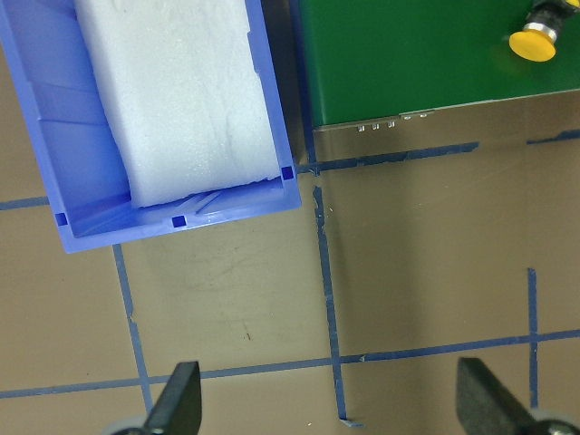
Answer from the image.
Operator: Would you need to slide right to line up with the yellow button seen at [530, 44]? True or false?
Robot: true
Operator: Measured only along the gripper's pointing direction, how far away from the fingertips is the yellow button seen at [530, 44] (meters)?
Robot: 0.222 meters
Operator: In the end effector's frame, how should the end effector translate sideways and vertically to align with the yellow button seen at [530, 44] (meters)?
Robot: 0.190 meters to the right / 0.183 meters up
